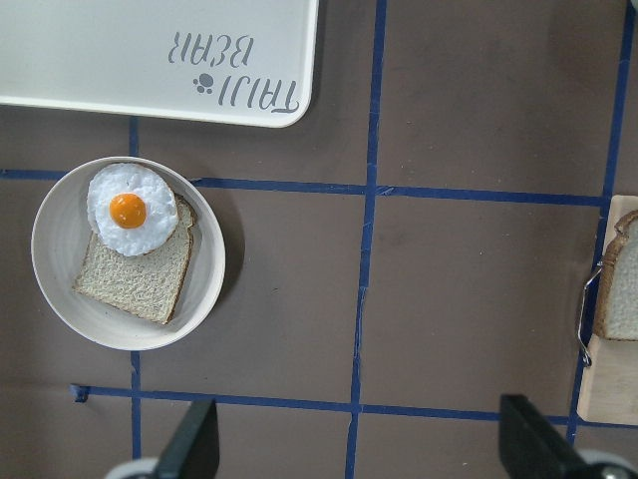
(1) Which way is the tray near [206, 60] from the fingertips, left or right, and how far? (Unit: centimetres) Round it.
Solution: 13 cm left.
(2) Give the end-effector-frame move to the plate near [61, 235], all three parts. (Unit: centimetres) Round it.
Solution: 28 cm left, 3 cm up, 32 cm forward.
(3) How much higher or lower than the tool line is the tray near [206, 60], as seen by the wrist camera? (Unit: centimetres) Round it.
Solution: 20 cm up.
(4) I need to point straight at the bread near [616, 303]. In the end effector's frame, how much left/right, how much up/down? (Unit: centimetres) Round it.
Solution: 28 cm right, 4 cm down.
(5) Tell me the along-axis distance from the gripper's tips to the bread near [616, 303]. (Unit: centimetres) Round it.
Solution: 29 cm.
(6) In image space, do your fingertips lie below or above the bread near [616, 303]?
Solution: Below.
